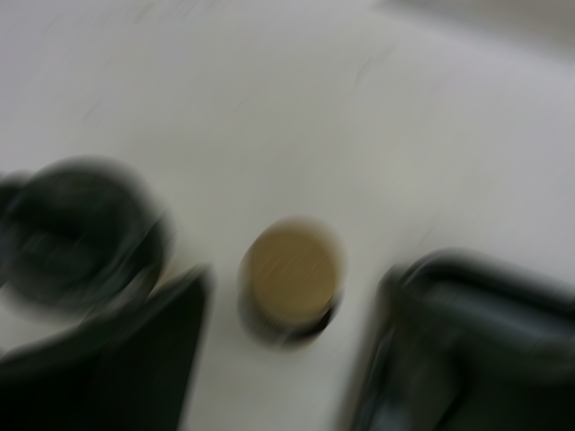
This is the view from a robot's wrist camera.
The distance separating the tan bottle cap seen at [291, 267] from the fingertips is 31 mm.
